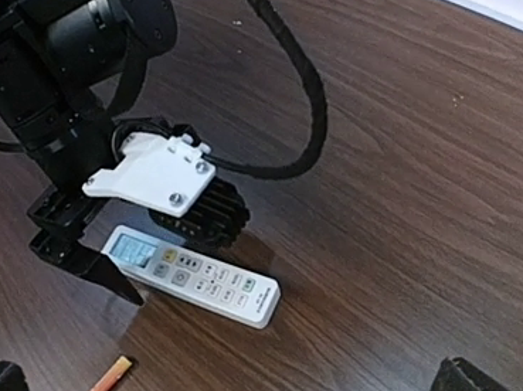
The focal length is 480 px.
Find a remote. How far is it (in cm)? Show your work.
Pixel: (234, 292)
Edge pixels: (182, 299), (198, 253)
Size in pixels = sqrt((198 - 182)^2 + (299 - 253)^2) = 49 px
Real size: about 3.7 cm
Depth = focal length * real size / size in pixels = 480 * 3.7 / 49 = 36.2 cm
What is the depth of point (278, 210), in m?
0.396
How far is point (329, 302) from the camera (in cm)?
33.5
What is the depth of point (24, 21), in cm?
21.9
